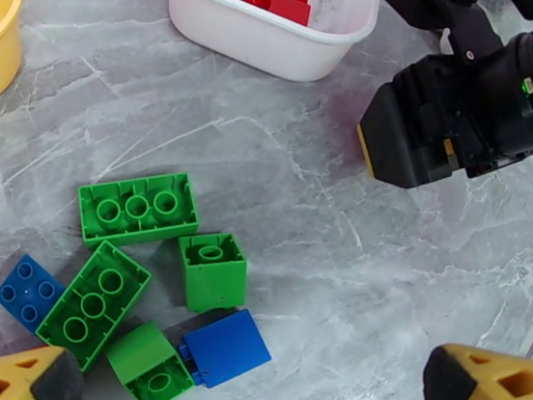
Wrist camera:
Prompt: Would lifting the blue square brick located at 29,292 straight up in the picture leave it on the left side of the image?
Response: yes

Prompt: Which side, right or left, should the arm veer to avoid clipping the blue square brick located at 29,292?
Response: right

